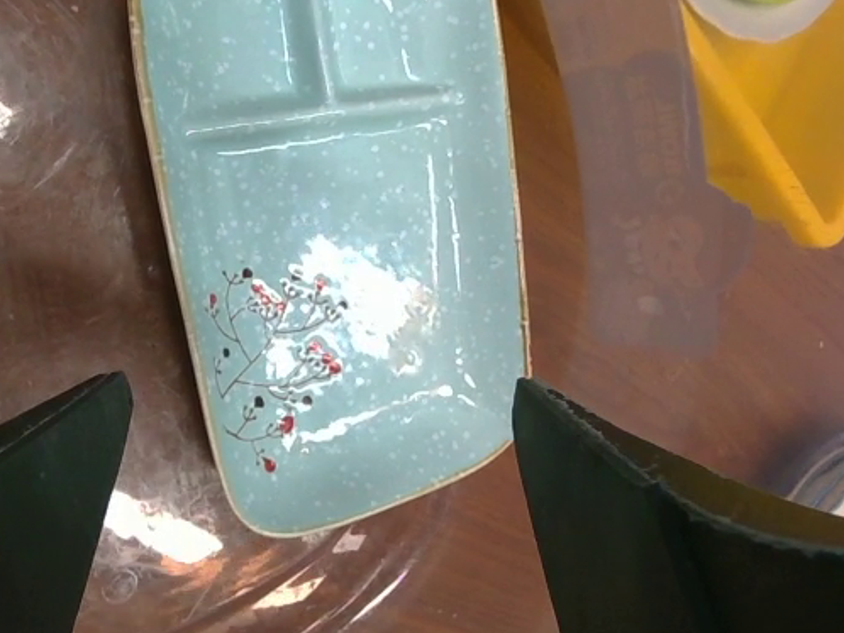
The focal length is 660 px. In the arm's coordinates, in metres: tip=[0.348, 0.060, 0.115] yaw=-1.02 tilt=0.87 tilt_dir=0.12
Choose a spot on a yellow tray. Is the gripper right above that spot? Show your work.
Yellow tray: at (794, 109)
Where the gripper would land: (220, 340)
Offset right in the picture: about 0.332 m
Offset up in the picture: about 0.107 m
Picture right, in the arm's axes = (cos(yaw), sin(yaw)) = (cos(-1.02), sin(-1.02)) = (0.523, -0.852)
Picture up, in the arm's axes = (-sin(yaw), cos(yaw)) = (0.852, 0.523)
Move = offset right * picture right + offset up * picture up = 0.332 * (0.523, -0.852) + 0.107 * (0.852, 0.523) = (0.265, -0.227) m
Target = tip + move = (0.348, 0.060) + (0.265, -0.227) = (0.613, -0.167) m
Length of the move = sqrt(0.265^2 + (-0.227)^2) = 0.349 m
Lined up (within 0.02 m)? 0.349 >= 0.02, so no
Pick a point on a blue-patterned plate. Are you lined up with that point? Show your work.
Blue-patterned plate: at (319, 53)
Where the gripper would land: (220, 340)
Offset right in the picture: about 0.038 m
Offset up in the picture: about 0.099 m
Picture right, in the arm's axes = (cos(yaw), sin(yaw)) = (cos(-1.02), sin(-1.02)) = (0.523, -0.852)
Picture up, in the arm's axes = (-sin(yaw), cos(yaw)) = (0.852, 0.523)
Move = offset right * picture right + offset up * picture up = 0.038 * (0.523, -0.852) + 0.099 * (0.852, 0.523) = (0.104, 0.019) m
Target = tip + move = (0.348, 0.060) + (0.104, 0.019) = (0.452, 0.079) m
Length of the move = sqrt(0.104^2 + 0.019^2) = 0.106 m
Lined up (within 0.02 m)? 0.106 >= 0.02, so no
